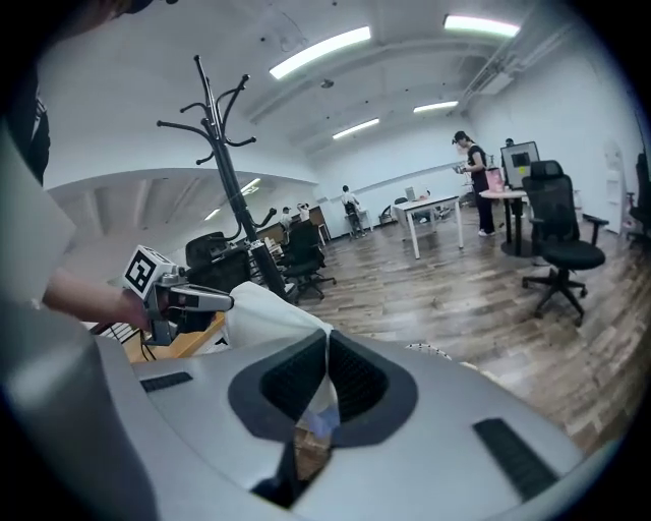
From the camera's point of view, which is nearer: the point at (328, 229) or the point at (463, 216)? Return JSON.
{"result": "point at (463, 216)"}
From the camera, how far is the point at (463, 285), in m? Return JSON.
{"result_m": 1.20}
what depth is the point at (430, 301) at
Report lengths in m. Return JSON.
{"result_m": 1.22}
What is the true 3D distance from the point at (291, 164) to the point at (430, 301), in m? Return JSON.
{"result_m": 4.11}
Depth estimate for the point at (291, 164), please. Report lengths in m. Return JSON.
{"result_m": 3.56}
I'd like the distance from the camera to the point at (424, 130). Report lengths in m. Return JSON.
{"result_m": 3.44}
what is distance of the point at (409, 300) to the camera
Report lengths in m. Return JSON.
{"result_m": 1.36}
